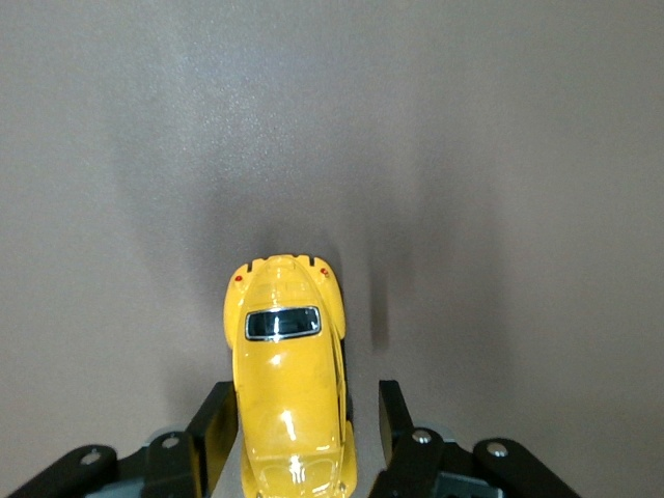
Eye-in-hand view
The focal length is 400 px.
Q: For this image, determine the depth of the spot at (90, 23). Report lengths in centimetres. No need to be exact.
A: Around 16 centimetres
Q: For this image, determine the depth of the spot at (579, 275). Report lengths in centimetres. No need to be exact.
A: Around 19 centimetres
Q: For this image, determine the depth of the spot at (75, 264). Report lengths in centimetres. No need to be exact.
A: Around 17 centimetres
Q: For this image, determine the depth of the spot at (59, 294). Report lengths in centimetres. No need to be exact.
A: Around 17 centimetres
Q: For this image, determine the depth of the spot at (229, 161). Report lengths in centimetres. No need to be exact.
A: Around 17 centimetres
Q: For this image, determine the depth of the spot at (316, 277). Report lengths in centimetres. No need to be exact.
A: Around 15 centimetres
